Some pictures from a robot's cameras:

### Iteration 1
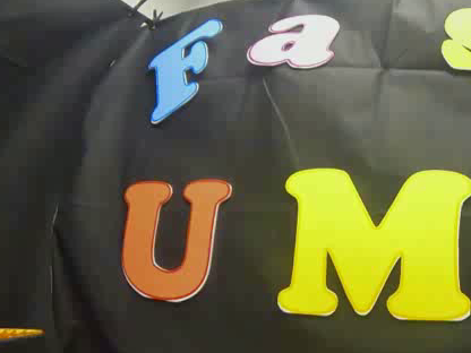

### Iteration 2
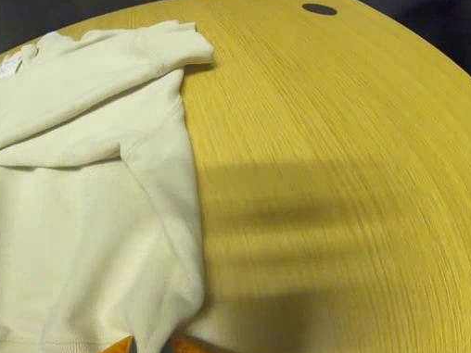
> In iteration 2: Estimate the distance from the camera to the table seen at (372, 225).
about 18.0 cm
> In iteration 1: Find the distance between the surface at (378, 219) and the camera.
about 61.9 cm
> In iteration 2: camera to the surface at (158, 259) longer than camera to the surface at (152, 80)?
no
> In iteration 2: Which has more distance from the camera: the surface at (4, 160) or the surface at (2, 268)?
the surface at (4, 160)
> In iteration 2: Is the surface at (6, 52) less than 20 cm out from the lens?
no
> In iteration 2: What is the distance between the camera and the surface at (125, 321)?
about 12.9 cm
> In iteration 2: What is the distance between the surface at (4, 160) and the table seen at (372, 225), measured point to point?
about 28.6 cm
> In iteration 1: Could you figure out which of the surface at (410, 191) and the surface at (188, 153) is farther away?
the surface at (188, 153)
